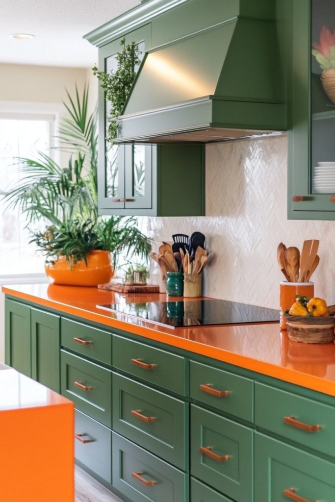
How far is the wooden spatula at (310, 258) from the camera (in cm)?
290.6
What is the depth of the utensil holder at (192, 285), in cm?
394.7
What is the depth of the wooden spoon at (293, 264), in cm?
293.6
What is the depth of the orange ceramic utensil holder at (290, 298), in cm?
288.7
